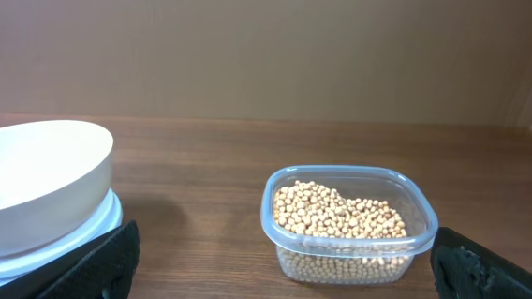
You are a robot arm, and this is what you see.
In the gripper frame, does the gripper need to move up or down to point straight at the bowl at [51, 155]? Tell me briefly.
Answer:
It's down.
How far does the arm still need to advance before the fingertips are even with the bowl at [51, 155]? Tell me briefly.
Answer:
9.3 in.
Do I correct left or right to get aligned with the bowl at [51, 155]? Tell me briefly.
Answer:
For the bowl at [51, 155], it's left.
